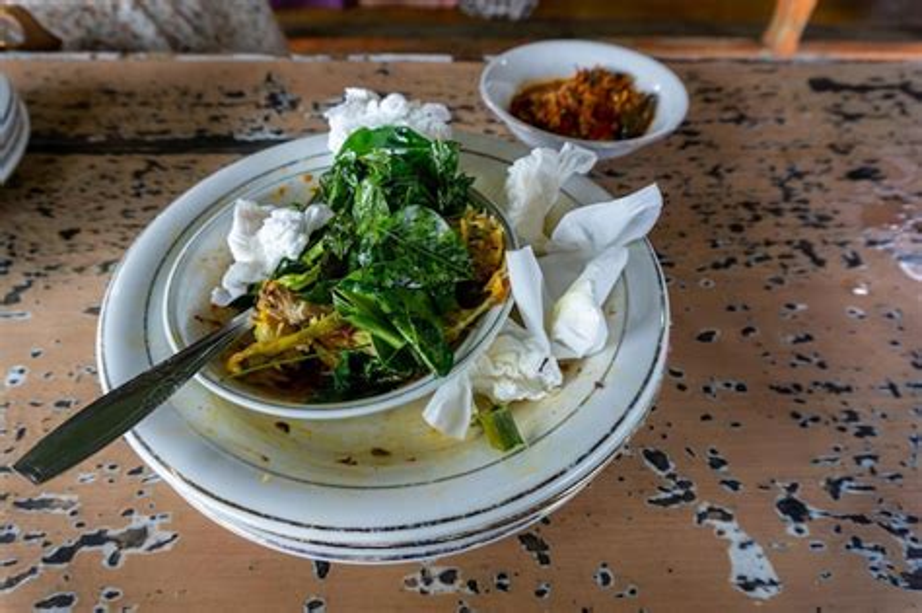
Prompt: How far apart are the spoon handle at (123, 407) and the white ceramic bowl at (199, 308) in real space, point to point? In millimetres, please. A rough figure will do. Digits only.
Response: 67

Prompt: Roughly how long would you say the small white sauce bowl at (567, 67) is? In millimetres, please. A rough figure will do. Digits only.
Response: 119

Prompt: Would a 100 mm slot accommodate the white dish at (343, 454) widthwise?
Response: No.

